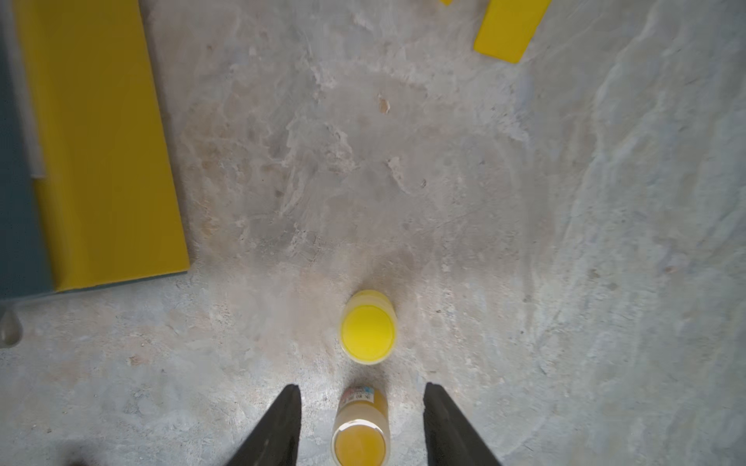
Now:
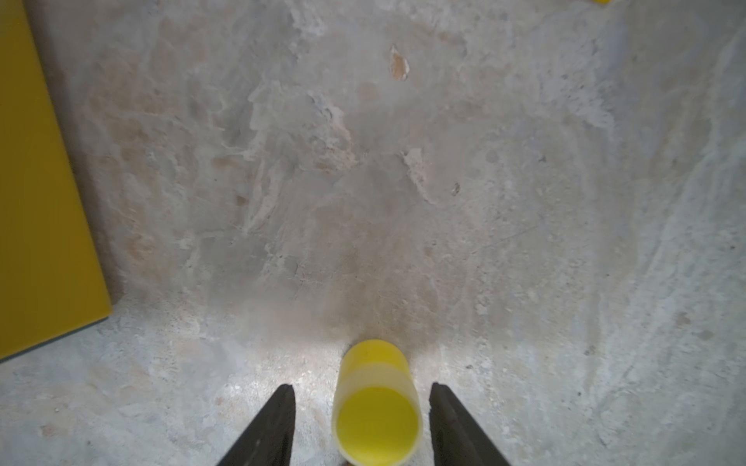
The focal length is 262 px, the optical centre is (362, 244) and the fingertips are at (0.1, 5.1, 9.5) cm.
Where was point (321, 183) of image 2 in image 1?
[332, 181]
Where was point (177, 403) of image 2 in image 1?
[227, 339]
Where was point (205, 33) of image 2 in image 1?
[260, 88]
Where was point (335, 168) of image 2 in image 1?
[341, 171]
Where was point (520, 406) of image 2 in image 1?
[478, 342]
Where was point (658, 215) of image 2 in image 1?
[567, 199]
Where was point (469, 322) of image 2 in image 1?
[437, 277]
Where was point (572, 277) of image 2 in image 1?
[509, 244]
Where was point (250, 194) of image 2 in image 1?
[285, 189]
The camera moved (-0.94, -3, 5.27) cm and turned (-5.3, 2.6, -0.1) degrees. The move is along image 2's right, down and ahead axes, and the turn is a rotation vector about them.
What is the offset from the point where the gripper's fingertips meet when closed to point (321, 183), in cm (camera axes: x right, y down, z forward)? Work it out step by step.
Match in image 1: (332, 181)
Lens distortion: small, but non-square pixels can throw off triangulation
Depth: about 12.0 cm
Right of the camera: about -1.9 cm
Down from the camera: about -2.6 cm
From the fingertips = (right, down, depth) - fingertips = (-1.9, -2.6, 12.0) - (0.1, 5.1, 9.5) = (-2.0, -7.7, 2.5) cm
Would closing now pinch that exact spot? no
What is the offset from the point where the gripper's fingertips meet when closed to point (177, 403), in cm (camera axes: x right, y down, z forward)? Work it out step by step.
Match in image 1: (227, 339)
Lens distortion: small
With the camera's turn undone = (227, 339) rotated by (5.3, -2.6, 0.1) degrees = (216, 314)
Disparity in y = 314 - 403 = -89 px
Pixels from centre = 314 - 244 = 70 px
Depth = (focal length * move down - pixels from centre * move ahead) / disparity = (262 * (-3) - 70 * 5.27) / (-89) = (-786 - 368.9) / (-89) = -1154.9 / (-89) = 13.0 cm
Right of the camera: about -9.2 cm
Down from the camera: about 7.4 cm
From the fingertips = (right, down, depth) - fingertips = (-9.2, 7.4, 13.0) - (0.1, 5.1, 9.5) = (-9.3, 2.3, 3.5) cm
Would closing now pinch that exact spot? no
